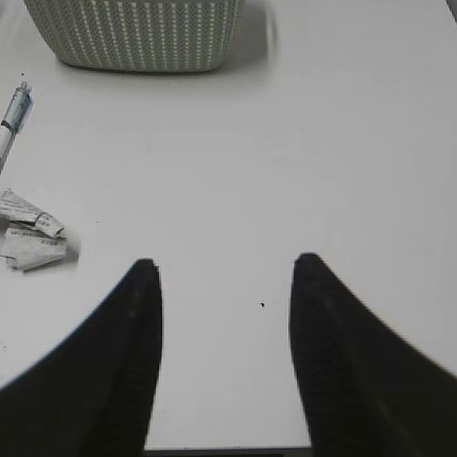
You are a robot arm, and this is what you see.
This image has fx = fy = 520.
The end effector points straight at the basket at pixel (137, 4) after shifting 6.8 cm to the left and 3.0 cm up.
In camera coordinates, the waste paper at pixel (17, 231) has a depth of 37.2 cm.
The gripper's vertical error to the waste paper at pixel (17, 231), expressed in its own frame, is 11.1 cm down.
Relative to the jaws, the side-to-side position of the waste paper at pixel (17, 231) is 14.6 cm to the left.
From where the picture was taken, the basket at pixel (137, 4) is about 43.1 cm away.
